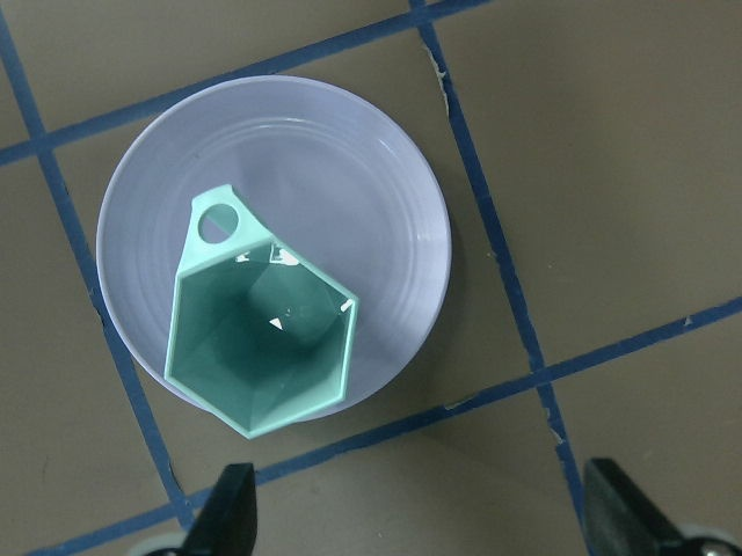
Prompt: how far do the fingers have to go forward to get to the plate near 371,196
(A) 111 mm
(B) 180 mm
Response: B

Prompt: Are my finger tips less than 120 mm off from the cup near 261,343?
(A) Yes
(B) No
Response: B

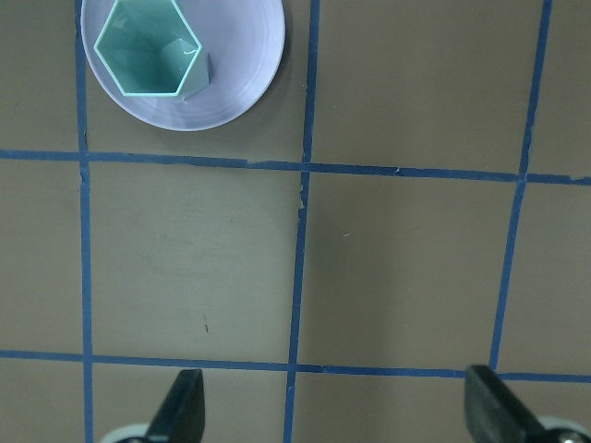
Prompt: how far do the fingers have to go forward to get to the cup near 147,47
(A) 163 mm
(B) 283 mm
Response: B

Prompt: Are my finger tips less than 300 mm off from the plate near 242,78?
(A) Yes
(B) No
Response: B

